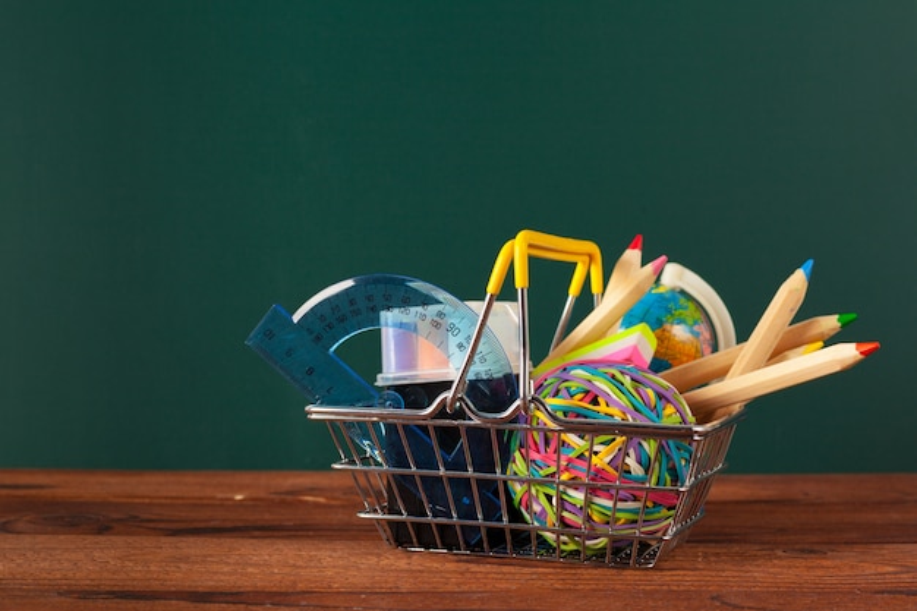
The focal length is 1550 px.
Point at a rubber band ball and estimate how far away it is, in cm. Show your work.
Pixel: (599, 460)
Edge pixels: (573, 551), (624, 364)
Size in the image = √((624 - 573)² + (551 - 364)²) = 194 px
Actual size ≈ 7.3 cm
Distance = focal length × actual size / size in the image = 1550 × 7.3 / 194 = 58.3 cm
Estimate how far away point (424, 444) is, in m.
0.602
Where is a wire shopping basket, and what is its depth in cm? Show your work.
Pixel: (526, 460)
Edge pixels: (309, 416), (714, 478)
Size in the image = √((714 - 309)² + (478 - 416)²) = 410 px
Actual size ≈ 15.6 cm
Distance = focal length × actual size / size in the image = 1550 × 15.6 / 410 = 59.0 cm
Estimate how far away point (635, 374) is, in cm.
58.6
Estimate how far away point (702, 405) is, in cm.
60.8
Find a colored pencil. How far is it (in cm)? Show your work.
Pixel: (728, 355)
Edge pixels: (668, 381), (856, 315)
Size in the image = √((856 - 668)² + (381 - 315)²) = 199 px
Actual size ≈ 8.1 cm
Distance = focal length × actual size / size in the image = 1550 × 8.1 / 199 = 63.1 cm
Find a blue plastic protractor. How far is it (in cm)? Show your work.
Pixel: (358, 315)
Edge pixels: (246, 342), (489, 330)
Size in the image = √((489 - 246)² + (342 - 330)²) = 243 px
Actual size ≈ 9.4 cm
Distance = focal length × actual size / size in the image = 1550 × 9.4 / 243 = 60.0 cm
